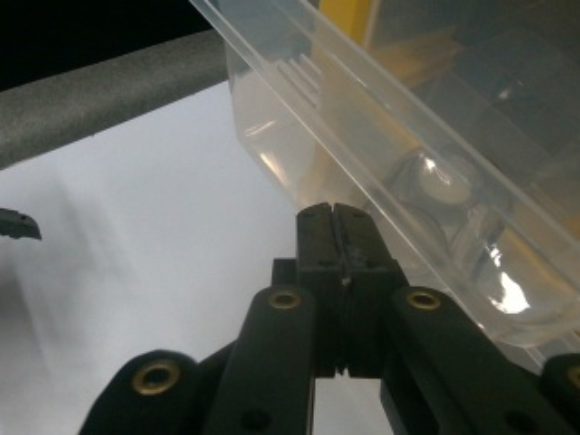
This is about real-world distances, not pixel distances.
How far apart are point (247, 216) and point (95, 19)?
1.131 m

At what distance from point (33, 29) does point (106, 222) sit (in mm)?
1068

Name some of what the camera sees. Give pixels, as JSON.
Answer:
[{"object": "clear plastic drawer", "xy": [452, 182]}]

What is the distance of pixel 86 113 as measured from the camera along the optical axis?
4.318 feet

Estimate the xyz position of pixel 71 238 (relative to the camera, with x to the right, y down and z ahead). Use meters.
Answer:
(-0.207, 0.020, 0.371)

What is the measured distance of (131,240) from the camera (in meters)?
0.373

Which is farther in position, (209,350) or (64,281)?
(64,281)

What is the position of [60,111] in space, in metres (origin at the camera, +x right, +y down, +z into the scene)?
(-0.765, -0.354, 1.305)

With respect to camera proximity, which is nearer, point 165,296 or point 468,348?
point 468,348

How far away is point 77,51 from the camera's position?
1237mm

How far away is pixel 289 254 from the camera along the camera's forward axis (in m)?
0.371

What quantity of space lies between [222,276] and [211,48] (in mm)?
1335

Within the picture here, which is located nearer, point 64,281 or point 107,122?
point 64,281

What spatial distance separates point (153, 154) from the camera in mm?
423

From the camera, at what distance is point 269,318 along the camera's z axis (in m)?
0.068

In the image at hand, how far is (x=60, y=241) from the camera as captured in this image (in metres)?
0.369

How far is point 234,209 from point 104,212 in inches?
5.04

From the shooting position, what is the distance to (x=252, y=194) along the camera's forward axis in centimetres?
40.4
